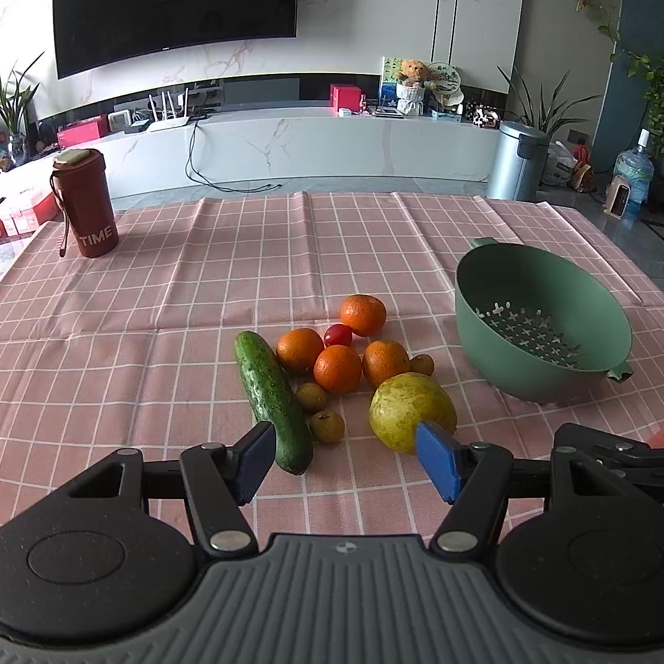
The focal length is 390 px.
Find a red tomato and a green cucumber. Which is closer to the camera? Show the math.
Red tomato: at (338, 333), depth ≈ 37.3 cm
Green cucumber: at (269, 392), depth ≈ 30.0 cm
Compare the depths: 30.0 < 37.3
Closer to the camera: green cucumber
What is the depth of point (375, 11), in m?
1.361
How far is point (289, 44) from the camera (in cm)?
144.1
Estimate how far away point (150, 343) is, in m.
0.377
